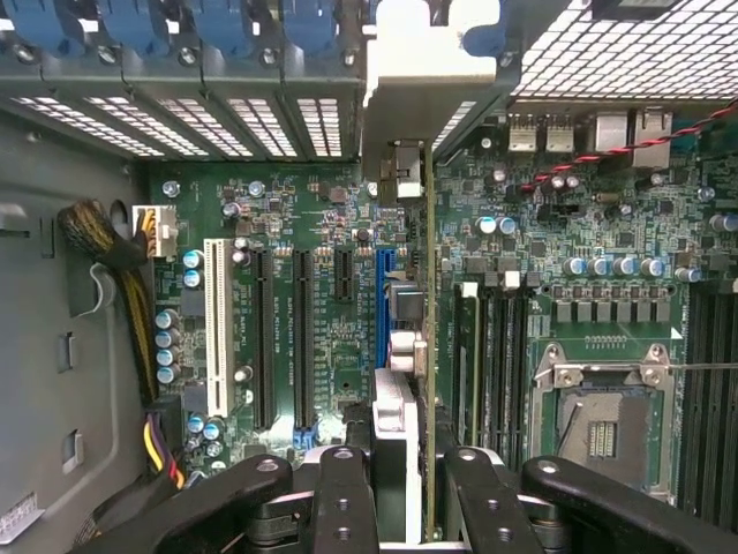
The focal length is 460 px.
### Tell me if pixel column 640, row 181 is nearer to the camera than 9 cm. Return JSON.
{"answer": false}

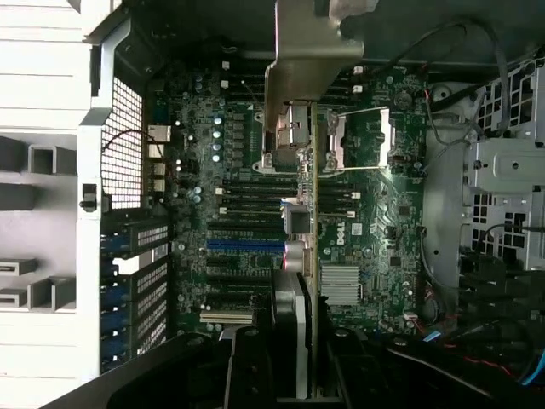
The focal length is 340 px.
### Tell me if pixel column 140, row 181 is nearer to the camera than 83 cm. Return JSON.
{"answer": true}

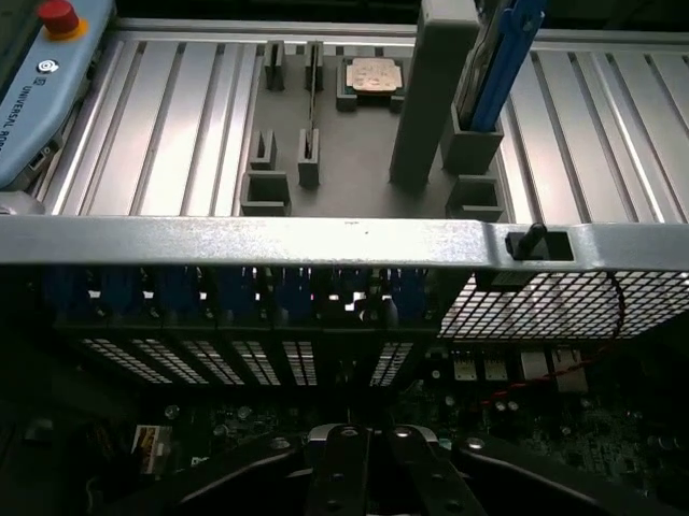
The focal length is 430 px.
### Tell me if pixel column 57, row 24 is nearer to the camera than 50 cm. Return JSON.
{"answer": true}

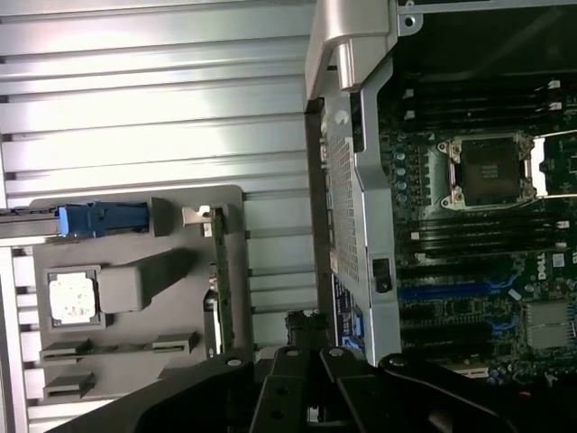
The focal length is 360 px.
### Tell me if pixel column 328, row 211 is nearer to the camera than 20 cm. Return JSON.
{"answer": false}

